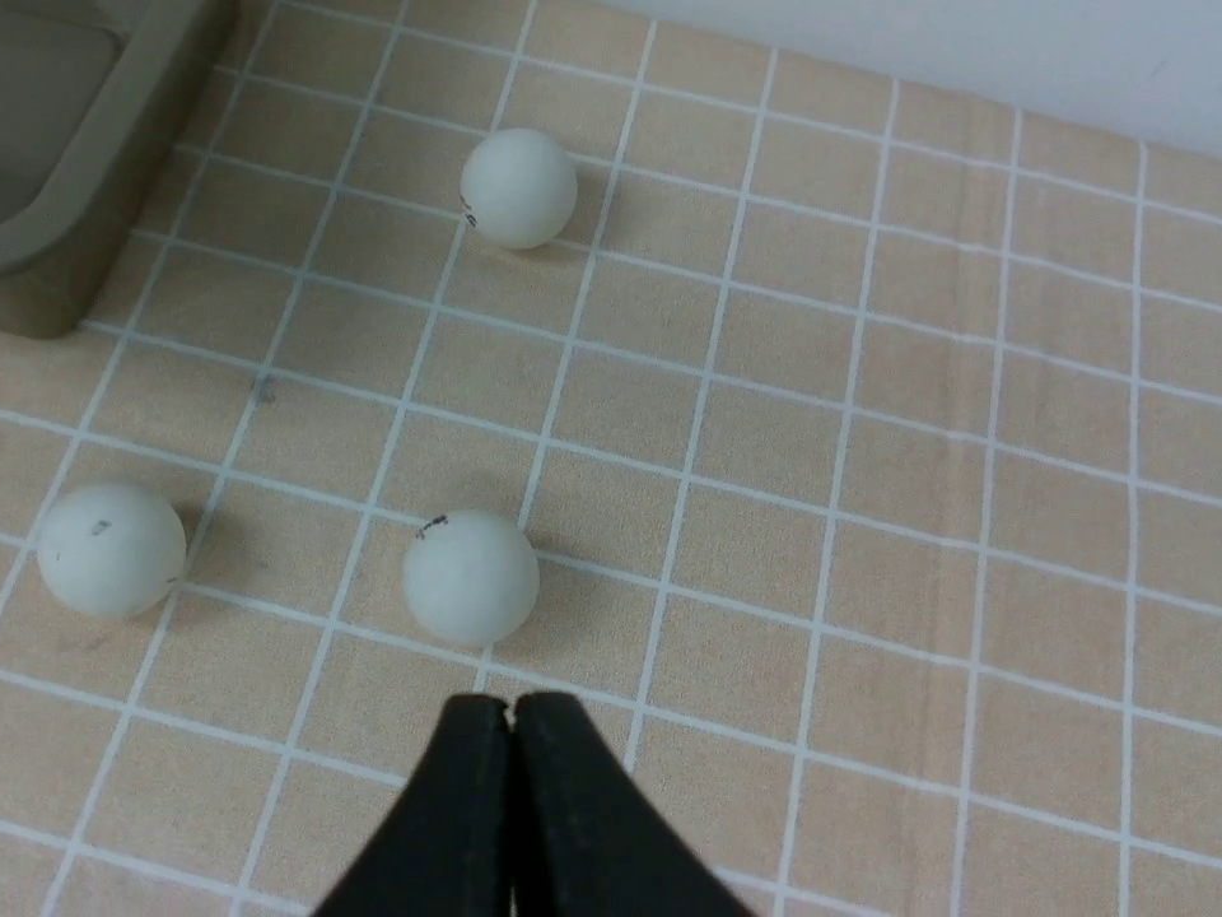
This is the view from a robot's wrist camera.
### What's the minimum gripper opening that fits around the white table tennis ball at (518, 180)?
Approx. 0.039 m.

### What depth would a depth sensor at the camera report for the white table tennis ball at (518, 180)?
Approx. 0.382 m.

